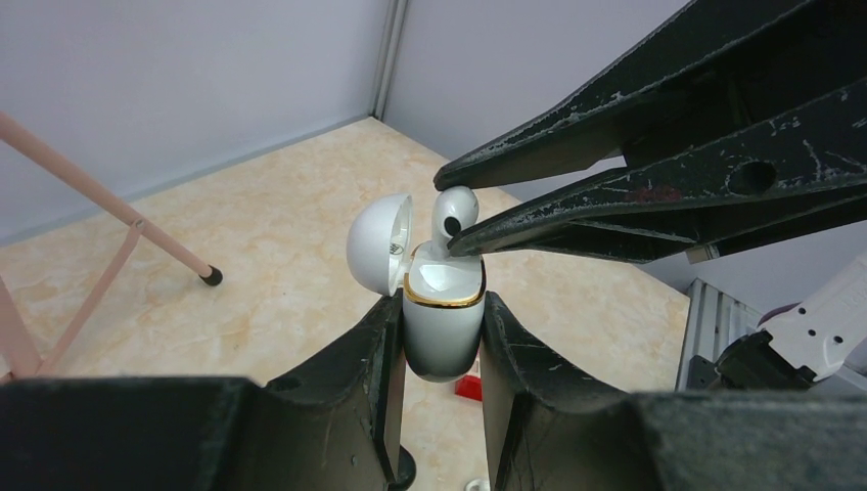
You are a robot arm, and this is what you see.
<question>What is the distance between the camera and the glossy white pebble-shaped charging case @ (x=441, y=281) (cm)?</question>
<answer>11.8 cm.</answer>
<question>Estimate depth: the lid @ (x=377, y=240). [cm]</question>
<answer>11.7 cm.</answer>
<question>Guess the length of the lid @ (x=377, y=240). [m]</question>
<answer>0.027 m.</answer>
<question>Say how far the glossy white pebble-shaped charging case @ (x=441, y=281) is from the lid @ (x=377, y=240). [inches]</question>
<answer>0.8 in.</answer>
